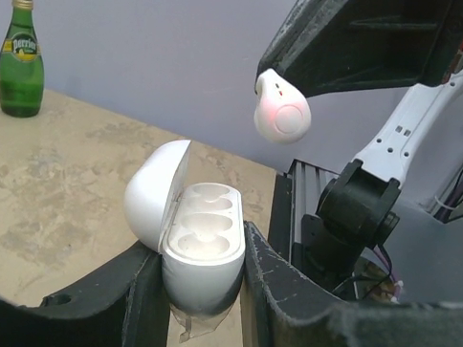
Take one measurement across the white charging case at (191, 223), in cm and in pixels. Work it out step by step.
Actual size ~ 5.0 cm
Opposite edges: (153, 153), (234, 300)
Size in pixels = sqrt((234 - 153)**2 + (300 - 153)**2) = 168 px
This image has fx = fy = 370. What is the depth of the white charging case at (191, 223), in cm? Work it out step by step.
Depth = focal length * actual size / size in pixels = 370 * 5.0 / 168 = 11.0 cm
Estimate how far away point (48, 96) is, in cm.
71.2
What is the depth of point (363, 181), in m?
0.437
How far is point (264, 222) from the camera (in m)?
0.572
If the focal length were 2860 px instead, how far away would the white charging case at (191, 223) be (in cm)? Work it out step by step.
Depth = focal length * actual size / size in pixels = 2860 * 5.0 / 168 = 85.1 cm
